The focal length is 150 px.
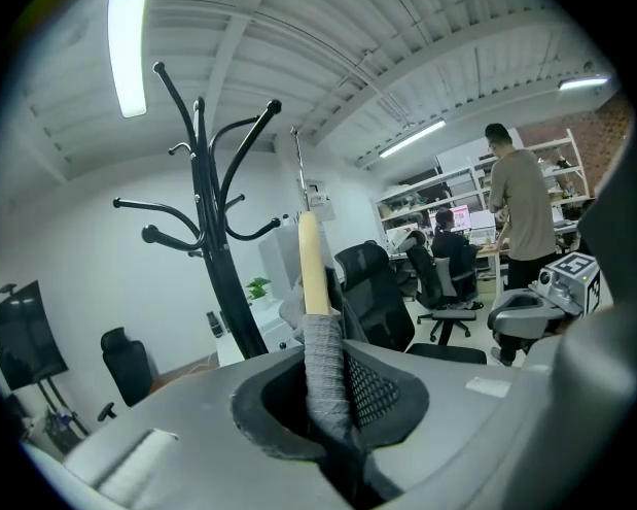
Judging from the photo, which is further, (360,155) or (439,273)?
(360,155)

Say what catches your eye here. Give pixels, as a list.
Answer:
- thin hook (302, 174)

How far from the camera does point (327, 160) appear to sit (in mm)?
2173

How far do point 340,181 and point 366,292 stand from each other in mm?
2038

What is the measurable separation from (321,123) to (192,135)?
2.208 metres

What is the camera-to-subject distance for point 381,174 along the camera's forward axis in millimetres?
3236

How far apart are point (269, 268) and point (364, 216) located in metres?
2.041

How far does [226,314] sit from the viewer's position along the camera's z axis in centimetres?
24.2

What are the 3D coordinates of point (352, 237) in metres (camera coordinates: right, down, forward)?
(0.514, -0.265, 2.305)

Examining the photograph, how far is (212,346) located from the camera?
114.7 centimetres

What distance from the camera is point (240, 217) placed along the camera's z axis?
1.499 metres

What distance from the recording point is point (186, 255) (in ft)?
3.769

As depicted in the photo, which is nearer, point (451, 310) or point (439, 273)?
point (451, 310)

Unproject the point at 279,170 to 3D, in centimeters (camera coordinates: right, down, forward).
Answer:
(-51.1, -110.7, 185.2)

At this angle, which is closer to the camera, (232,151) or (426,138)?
(232,151)

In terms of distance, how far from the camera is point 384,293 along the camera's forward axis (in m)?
0.778

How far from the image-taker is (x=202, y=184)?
0.720 feet

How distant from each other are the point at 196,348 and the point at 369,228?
3029mm
